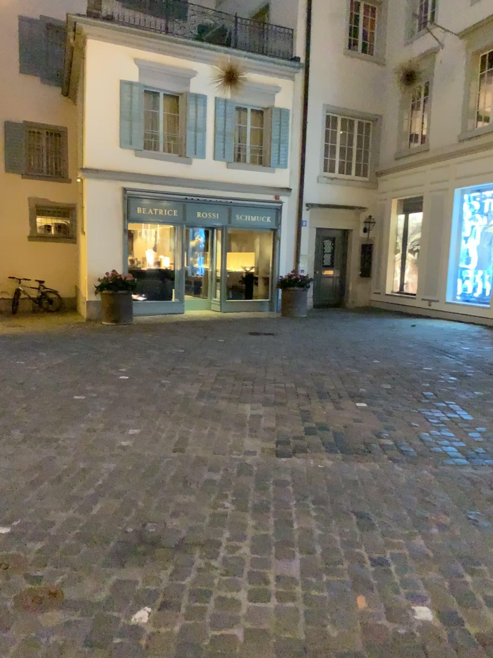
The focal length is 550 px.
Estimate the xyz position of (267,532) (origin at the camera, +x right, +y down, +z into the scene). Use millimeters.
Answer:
(102, 991, 2572)

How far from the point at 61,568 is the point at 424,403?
3.57 m

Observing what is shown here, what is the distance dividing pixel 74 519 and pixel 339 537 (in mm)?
1273

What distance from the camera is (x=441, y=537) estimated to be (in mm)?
2557

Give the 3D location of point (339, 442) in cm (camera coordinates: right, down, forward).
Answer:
(67, 86, 390)

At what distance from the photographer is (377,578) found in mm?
2201

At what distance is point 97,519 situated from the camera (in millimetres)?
2662

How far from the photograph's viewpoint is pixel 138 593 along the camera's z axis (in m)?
2.07

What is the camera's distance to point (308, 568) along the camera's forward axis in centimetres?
226

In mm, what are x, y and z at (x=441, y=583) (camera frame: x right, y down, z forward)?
(783, 1043, 2176)

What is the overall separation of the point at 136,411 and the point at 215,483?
1.60 metres

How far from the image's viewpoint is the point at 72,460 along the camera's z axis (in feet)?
11.3

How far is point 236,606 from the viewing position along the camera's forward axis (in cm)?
199

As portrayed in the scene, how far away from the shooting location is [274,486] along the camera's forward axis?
312 cm

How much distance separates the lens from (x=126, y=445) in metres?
3.76

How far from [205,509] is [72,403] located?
232 cm
